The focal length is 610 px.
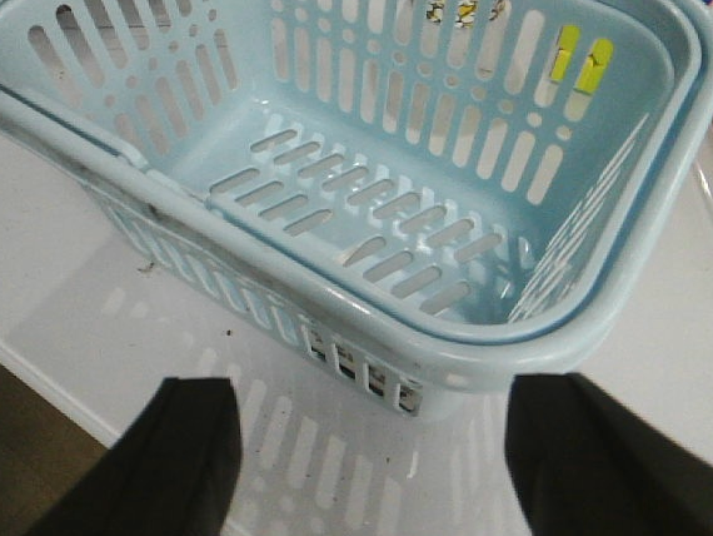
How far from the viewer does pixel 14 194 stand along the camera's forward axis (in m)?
0.44

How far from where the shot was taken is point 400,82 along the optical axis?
413 mm

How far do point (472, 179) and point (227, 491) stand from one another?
357mm

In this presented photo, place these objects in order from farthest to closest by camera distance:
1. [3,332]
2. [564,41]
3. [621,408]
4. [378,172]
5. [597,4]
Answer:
[378,172], [3,332], [564,41], [597,4], [621,408]

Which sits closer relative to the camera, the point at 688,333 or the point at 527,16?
the point at 527,16

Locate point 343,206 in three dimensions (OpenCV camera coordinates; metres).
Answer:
(-0.009, -0.044, 0.438)

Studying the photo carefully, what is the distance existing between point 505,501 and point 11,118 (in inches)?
12.12

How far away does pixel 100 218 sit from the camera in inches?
17.17

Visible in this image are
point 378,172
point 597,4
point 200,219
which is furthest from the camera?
point 378,172

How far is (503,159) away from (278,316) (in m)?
0.18

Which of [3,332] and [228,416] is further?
[3,332]

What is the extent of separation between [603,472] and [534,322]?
0.11 m

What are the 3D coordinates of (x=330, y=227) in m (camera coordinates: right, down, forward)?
(-0.018, -0.028, 0.428)

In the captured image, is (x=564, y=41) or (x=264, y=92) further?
(x=264, y=92)

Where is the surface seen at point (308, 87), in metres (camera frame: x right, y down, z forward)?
(-0.036, -0.135, 0.458)

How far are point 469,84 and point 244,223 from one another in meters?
0.21

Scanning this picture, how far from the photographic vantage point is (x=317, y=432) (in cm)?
36.6

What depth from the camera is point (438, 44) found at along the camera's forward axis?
0.37m

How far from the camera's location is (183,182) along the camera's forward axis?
1.451ft

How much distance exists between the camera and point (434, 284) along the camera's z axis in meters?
0.41

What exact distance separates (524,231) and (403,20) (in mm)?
162

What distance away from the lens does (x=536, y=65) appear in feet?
1.11

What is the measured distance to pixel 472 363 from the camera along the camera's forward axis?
0.19m
